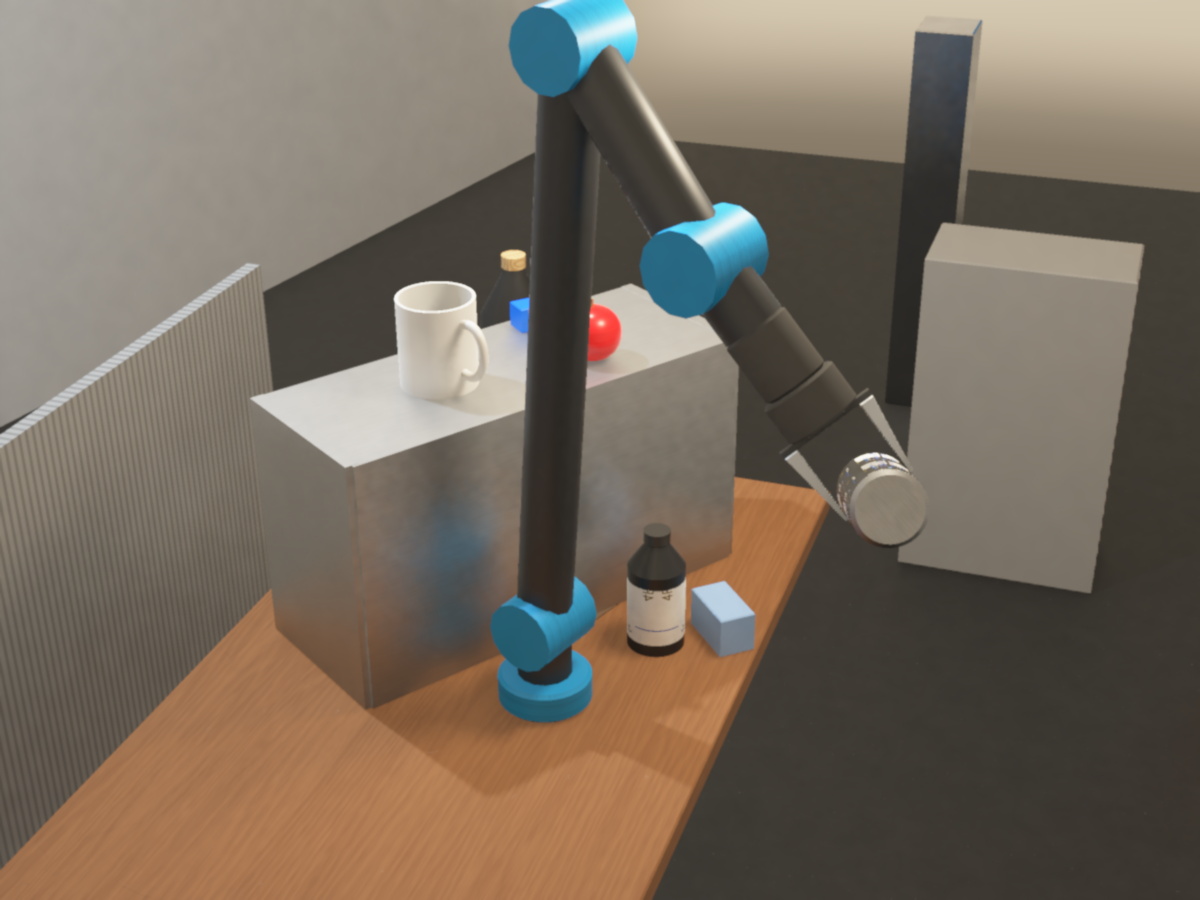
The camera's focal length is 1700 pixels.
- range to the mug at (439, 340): 1.77 meters.
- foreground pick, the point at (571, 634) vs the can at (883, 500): The can at (883, 500).
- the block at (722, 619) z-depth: 1.86 meters.
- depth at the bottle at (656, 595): 1.85 meters.
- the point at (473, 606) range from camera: 1.83 meters.
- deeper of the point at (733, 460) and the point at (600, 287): The point at (600, 287).
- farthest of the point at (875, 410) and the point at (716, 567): The point at (716, 567).
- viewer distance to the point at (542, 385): 1.60 meters.
